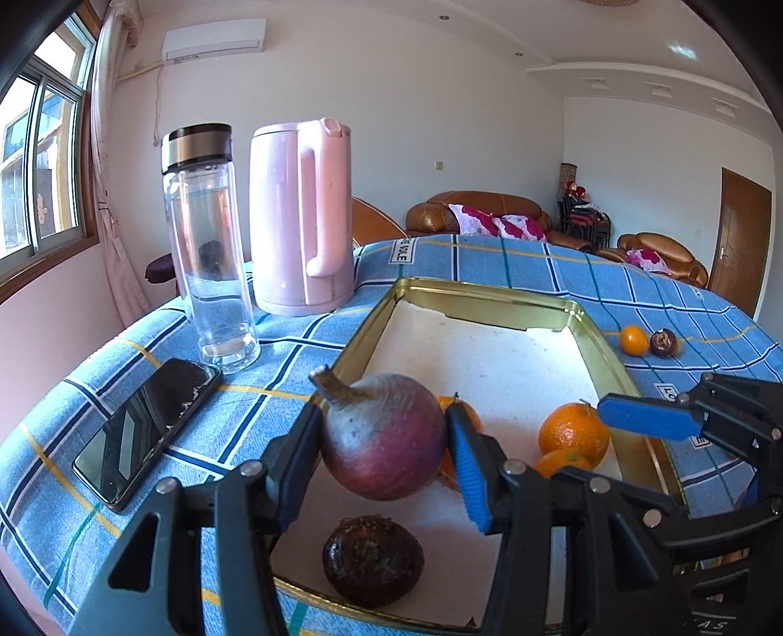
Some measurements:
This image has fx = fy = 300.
gripper aperture needed for the purple-red bulb?
Answer: That'd be about 45 mm.
camera to the blue checked cloth distance pls
Answer: It's roughly 374 mm from the lens.
Which of the phone and the small orange fruit is the camera farther from?
Answer: The small orange fruit.
In three-dimensional space, how far apart are the gold tin tray located at (490, 293) and the phone located at (146, 430)?
Answer: The distance is about 337 mm.
Could you estimate how far the pink kettle is from the camera?
Answer: I'd say 291 mm.
